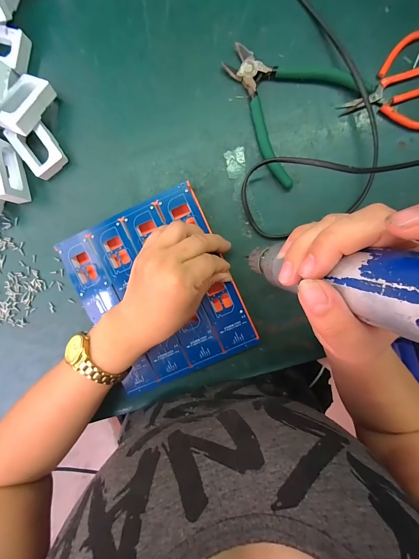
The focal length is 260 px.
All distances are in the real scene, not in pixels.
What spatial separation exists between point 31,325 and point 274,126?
0.367 metres

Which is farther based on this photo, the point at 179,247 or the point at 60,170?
the point at 60,170

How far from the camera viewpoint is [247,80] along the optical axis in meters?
0.271

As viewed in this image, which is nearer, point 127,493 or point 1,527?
point 127,493

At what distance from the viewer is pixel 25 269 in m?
0.313

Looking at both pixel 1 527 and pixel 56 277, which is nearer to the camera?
pixel 1 527

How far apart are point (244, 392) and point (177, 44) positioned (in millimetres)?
384

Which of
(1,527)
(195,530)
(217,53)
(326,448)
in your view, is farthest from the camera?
(217,53)

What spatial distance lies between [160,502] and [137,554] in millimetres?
24

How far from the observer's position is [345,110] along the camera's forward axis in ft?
0.911

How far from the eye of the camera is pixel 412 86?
27.1 cm

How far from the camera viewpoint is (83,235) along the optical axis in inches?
11.29

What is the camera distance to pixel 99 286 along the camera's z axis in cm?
29.0

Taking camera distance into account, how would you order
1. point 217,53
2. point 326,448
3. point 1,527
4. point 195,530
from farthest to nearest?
point 217,53, point 1,527, point 326,448, point 195,530

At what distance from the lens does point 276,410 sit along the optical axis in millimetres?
197

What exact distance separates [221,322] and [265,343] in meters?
0.062

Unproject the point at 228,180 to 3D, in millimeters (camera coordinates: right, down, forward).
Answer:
(21, -110, 290)

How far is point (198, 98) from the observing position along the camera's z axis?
283mm

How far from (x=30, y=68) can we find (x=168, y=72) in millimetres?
157

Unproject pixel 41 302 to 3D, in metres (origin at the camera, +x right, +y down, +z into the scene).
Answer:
(-0.205, 0.028, 0.317)

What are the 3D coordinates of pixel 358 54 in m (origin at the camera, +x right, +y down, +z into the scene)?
(0.155, -0.234, 0.271)

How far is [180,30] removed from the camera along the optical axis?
0.913 ft

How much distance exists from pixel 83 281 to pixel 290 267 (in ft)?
0.764
